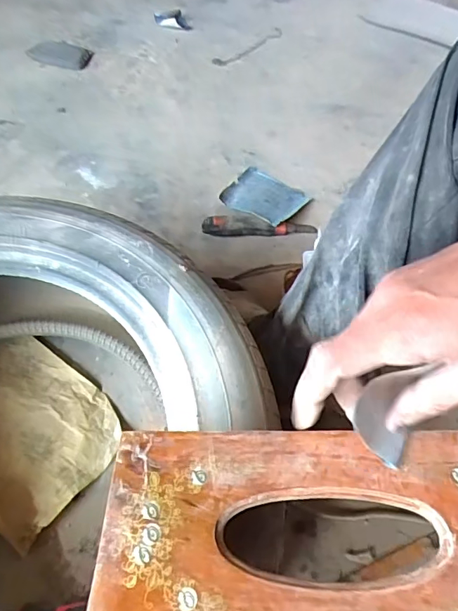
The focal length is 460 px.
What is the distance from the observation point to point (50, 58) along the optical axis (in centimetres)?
102.2

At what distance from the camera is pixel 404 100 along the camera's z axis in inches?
40.51

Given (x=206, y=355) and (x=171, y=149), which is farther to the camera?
(x=171, y=149)

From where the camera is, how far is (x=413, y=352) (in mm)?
223

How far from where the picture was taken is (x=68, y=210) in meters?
0.52

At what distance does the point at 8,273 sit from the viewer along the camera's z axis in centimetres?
51.1

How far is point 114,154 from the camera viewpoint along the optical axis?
0.88 m

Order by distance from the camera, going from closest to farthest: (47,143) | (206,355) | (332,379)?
(332,379) < (206,355) < (47,143)

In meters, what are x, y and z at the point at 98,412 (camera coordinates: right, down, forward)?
(-0.172, 0.141, 0.611)

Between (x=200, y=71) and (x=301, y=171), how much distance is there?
0.37m

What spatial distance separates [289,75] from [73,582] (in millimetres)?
1056

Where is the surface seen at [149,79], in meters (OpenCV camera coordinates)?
(-0.176, -0.501, 1.024)

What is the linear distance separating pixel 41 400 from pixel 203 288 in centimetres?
30.2

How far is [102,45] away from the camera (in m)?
1.08

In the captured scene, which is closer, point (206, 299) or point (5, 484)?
point (206, 299)

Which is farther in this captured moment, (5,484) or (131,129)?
(131,129)

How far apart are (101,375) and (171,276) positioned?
0.787 feet

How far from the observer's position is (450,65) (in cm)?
40.7

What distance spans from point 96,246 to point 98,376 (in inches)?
8.63

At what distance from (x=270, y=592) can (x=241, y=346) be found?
0.23 m

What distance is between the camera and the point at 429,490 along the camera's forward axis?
265 millimetres

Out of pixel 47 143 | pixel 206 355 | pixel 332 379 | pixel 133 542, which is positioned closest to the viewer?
pixel 332 379

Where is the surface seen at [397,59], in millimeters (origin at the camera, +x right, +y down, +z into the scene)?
(419, -613, 1153)
